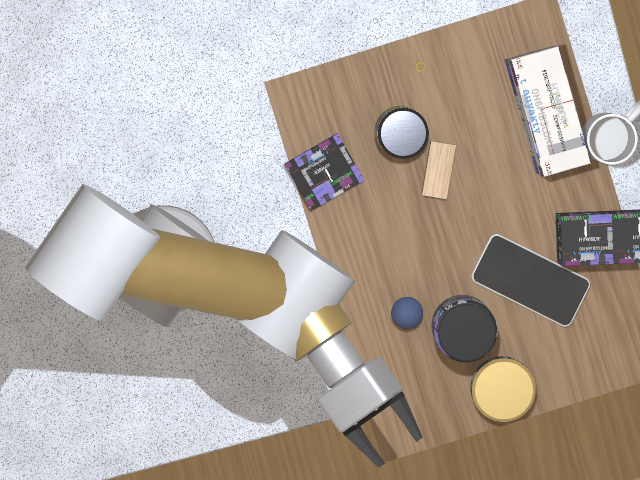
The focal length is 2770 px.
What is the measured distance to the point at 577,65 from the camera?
3.688 m

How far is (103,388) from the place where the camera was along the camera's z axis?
3708 mm

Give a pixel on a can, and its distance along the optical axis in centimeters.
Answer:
[401,132], 356.6 centimeters

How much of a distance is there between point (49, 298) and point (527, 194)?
2.142 ft

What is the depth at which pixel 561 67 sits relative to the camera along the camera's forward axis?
3.580m

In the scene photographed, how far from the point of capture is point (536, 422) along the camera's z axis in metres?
4.340

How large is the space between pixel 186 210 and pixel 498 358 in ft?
1.507

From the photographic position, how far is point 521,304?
369.9 cm

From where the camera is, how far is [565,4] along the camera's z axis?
3682 millimetres

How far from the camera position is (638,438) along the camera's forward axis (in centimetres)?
434.4

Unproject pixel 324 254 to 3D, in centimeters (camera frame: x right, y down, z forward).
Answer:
(0.6, 1.9, 369.8)

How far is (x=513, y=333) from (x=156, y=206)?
51.4 centimetres

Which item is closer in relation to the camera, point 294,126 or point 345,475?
point 294,126

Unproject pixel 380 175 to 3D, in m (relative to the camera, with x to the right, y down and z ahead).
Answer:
(0.081, -0.086, 3.692)

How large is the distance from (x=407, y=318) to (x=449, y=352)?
8.8cm

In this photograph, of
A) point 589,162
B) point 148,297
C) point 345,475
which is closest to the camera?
point 148,297

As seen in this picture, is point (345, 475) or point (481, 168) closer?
point (481, 168)

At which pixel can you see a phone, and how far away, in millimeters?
[530, 280], 3696 millimeters

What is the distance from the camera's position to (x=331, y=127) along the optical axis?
12.095 feet
